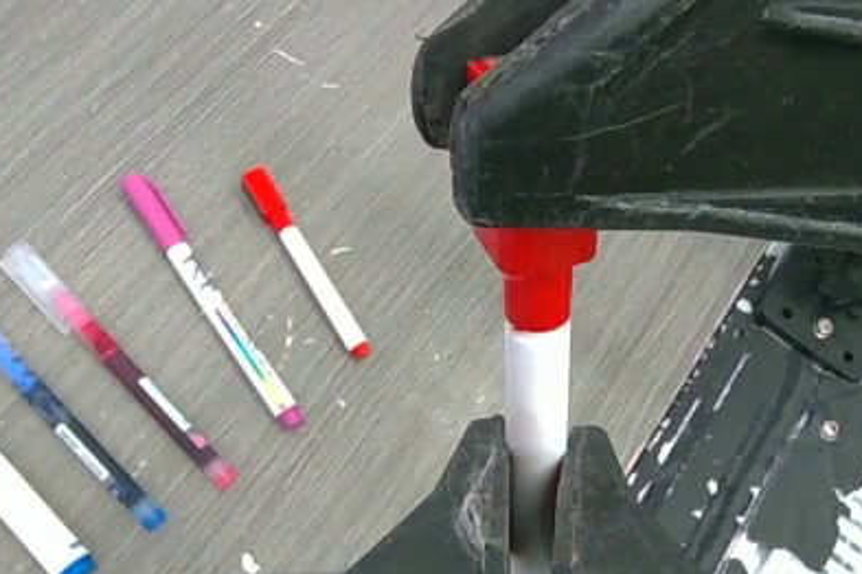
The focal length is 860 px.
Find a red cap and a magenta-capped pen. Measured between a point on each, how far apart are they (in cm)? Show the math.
Red cap: pixel (262, 189), depth ≈ 40.4 cm
Magenta-capped pen: pixel (145, 196), depth ≈ 39.1 cm
Difference in the image plane ≈ 5.0 cm
Depth difference = 40.4 − 39.1 = 1.3 cm
Total distance = √(difference in the image plane² + depth difference²) = √(5.0² + 1.3²) = 5.2 cm
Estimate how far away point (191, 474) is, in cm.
36.4
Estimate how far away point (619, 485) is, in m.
0.113
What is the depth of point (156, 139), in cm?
41.2
